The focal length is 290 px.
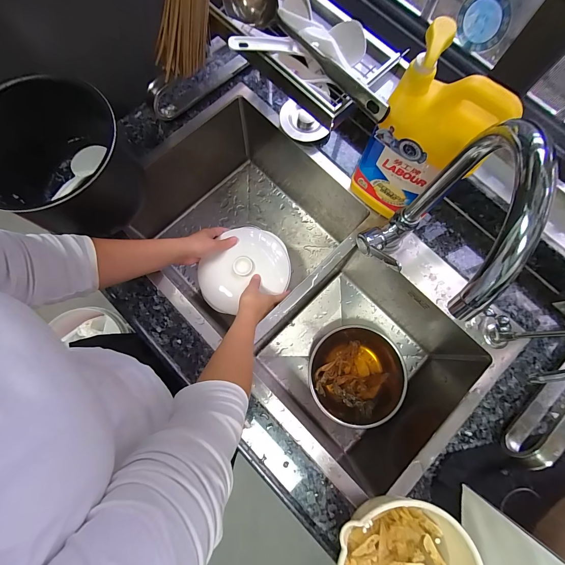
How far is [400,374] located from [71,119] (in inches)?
31.18

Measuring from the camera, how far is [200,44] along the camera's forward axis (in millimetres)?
452

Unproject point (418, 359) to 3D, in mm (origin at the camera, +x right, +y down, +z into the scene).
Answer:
(321, 181, 687)

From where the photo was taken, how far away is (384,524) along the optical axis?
0.412m

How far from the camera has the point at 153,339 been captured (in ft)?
1.628

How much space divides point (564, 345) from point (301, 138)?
59.5 cm

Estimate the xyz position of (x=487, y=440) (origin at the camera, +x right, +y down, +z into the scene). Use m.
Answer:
(0.331, 0.254, 0.467)

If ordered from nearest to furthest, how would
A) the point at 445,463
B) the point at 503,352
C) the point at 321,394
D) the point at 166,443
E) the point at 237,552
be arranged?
the point at 166,443 < the point at 445,463 < the point at 503,352 < the point at 321,394 < the point at 237,552

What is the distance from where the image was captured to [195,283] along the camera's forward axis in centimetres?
72.4

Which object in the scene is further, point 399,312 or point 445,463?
point 399,312

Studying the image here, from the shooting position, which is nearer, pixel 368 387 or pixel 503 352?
pixel 503 352

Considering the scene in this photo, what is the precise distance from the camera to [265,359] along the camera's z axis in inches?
27.10

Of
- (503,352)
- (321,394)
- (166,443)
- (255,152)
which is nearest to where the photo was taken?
(166,443)

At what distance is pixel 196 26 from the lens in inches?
16.27

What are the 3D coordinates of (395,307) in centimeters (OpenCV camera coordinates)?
(26.0, 5.7, 66.9)

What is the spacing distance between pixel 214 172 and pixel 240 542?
5.284ft

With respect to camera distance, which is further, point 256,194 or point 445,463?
point 256,194

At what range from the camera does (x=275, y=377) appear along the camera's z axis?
26.67 inches

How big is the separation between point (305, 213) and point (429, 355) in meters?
0.465

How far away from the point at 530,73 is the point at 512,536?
24.57 inches

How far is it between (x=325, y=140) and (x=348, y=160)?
66 mm

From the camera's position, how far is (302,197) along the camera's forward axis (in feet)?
2.490

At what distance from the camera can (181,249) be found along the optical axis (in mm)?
528
